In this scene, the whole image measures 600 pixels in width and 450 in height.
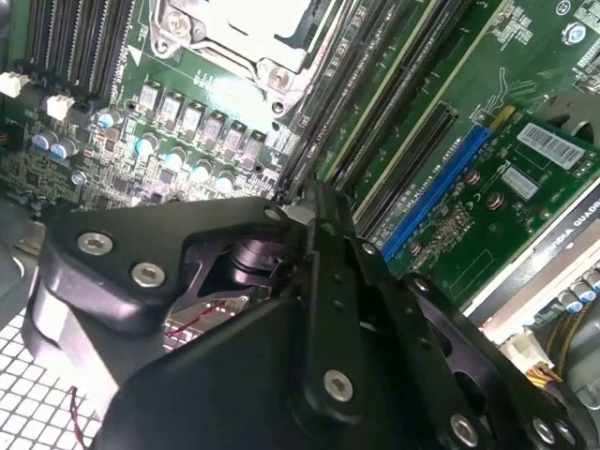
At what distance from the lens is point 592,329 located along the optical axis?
208 millimetres

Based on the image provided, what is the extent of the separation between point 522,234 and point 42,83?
0.651 ft

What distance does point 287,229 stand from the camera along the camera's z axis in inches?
4.81

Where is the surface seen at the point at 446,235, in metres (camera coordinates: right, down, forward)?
(0.063, 0.006, 0.158)

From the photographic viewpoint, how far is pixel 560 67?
15.5cm

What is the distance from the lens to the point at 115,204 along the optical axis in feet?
0.66

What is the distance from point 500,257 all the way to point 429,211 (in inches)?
2.27

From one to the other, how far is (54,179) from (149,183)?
5.3cm

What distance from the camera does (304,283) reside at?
3.71 inches

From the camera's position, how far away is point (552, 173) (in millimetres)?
118

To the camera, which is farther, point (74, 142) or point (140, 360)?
point (74, 142)

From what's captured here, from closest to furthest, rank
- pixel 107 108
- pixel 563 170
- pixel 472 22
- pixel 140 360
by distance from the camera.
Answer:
pixel 140 360 < pixel 563 170 < pixel 472 22 < pixel 107 108

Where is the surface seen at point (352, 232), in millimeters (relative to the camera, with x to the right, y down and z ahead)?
(20, 4, 140)

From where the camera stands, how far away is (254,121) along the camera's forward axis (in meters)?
0.17

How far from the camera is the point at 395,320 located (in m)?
0.09

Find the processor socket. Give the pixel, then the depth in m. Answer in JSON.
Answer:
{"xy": [233, 28], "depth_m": 0.150}

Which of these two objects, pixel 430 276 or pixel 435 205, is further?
pixel 435 205

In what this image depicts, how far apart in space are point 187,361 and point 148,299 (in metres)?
0.01
